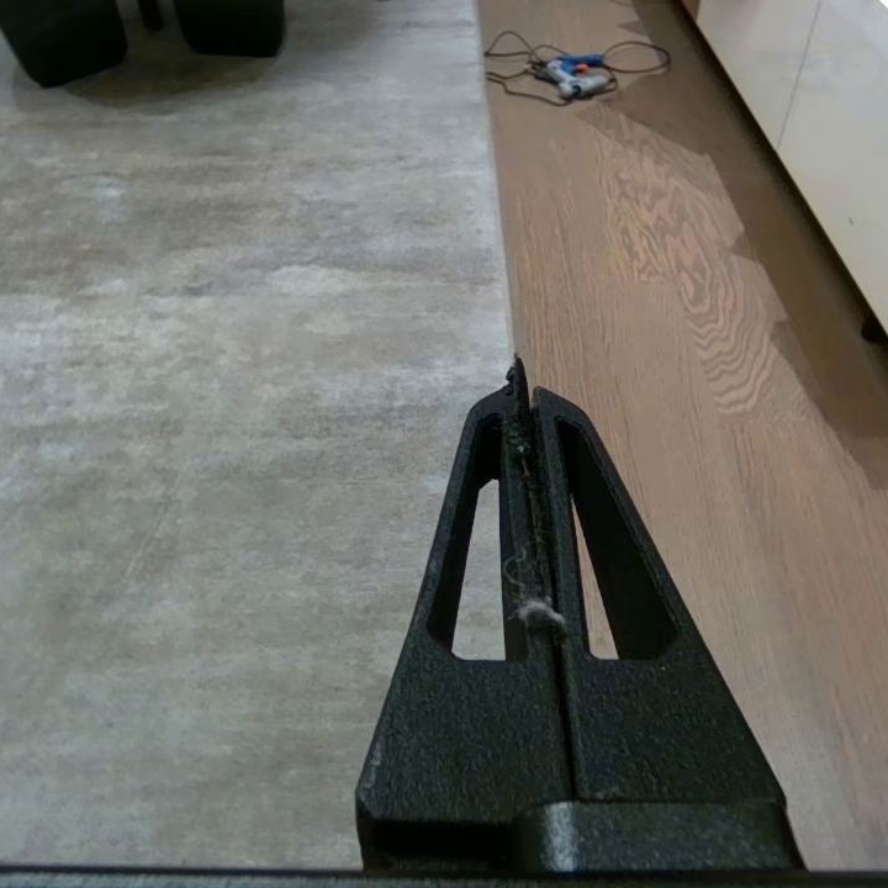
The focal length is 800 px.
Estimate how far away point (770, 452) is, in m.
1.015
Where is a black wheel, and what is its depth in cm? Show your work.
Position in the image: (58, 51)
Edge pixels: (9, 43), (126, 43)
Span in pixels = 126 − 9 = 117 px
Physical span ≈ 23.5 cm
Distance = focal length × physical span / span in pixels = 800 × 23.5 / 117 = 160.7 cm
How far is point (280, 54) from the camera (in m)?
1.811
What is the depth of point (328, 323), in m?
1.183
